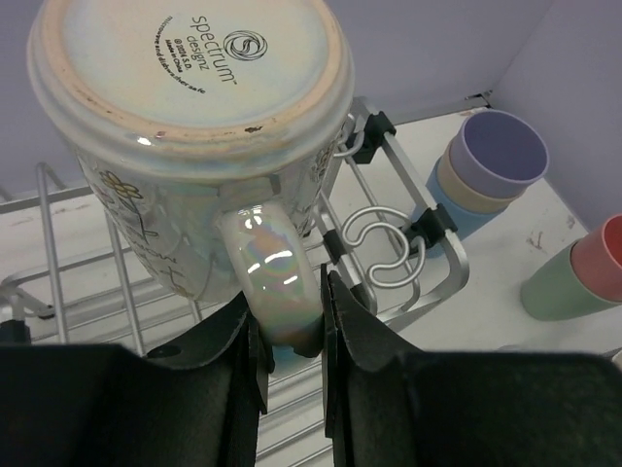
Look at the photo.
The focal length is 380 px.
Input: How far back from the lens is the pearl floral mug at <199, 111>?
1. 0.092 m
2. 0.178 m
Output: 1
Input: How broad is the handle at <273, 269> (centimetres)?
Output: 1.9 cm.
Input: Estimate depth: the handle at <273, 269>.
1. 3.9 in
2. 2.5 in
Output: 1
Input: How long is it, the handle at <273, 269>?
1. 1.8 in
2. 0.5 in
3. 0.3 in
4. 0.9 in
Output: 1
